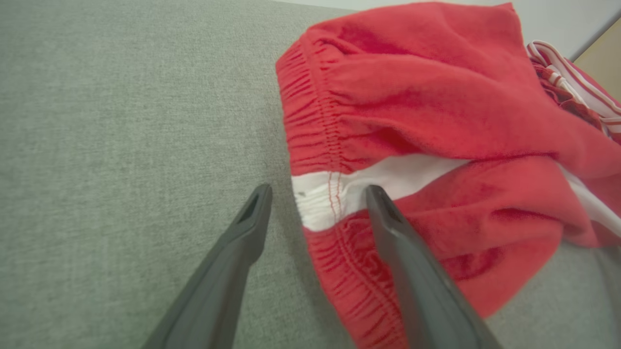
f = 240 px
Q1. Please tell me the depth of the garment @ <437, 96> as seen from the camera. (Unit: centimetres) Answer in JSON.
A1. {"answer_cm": 9.0}

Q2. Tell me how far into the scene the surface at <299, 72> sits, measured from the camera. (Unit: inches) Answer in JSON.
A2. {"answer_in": 3.8}

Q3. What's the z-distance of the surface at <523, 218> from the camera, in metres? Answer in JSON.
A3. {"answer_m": 0.093}

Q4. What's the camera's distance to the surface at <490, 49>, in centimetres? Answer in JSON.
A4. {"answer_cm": 12.3}

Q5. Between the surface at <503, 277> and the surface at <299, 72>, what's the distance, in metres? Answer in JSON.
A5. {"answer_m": 0.119}

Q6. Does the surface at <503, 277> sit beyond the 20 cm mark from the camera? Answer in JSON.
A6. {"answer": false}

